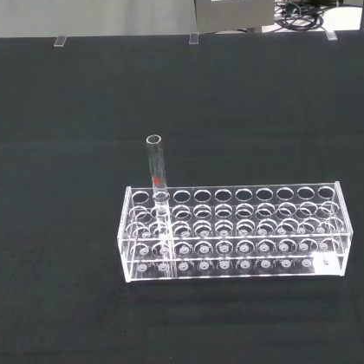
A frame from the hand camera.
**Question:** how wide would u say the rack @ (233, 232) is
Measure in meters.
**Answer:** 0.10

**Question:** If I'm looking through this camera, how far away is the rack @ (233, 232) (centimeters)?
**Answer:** 60

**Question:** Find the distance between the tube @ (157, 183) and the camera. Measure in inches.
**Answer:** 23

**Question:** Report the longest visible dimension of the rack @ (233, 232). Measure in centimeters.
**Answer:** 25

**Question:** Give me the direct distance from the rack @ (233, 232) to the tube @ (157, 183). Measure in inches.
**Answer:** 4

